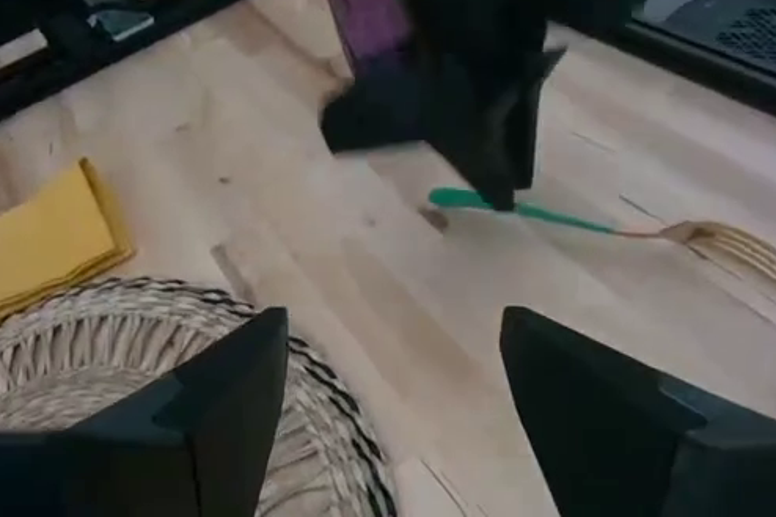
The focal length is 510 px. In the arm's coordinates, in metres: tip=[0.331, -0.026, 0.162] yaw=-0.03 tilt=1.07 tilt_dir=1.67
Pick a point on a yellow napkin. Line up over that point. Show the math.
Yellow napkin: at (54, 241)
Where the gripper would land: (451, 505)
Error right in the picture ≈ -0.274 m
Error up in the picture ≈ 0.188 m
Picture right, in the arm's axes = (cos(yaw), sin(yaw)) = (cos(-0.03), sin(-0.03)) = (1.000, -0.030)
Picture up, in the arm's axes = (-sin(yaw), cos(yaw)) = (0.030, 1.000)
Move = error right × picture right + error up × picture up = -0.274 × (1.000, -0.030) + 0.188 × (0.030, 1.000) = (-0.268, 0.196) m
Target = tip + move = (0.331, -0.026) + (-0.268, 0.196) = (0.063, 0.170) m
Length of the move = √((-0.268)² + 0.196²) = 0.332 m
Lined up to begin with (within 0.02 m)? 0.332 ≥ 0.02, so no
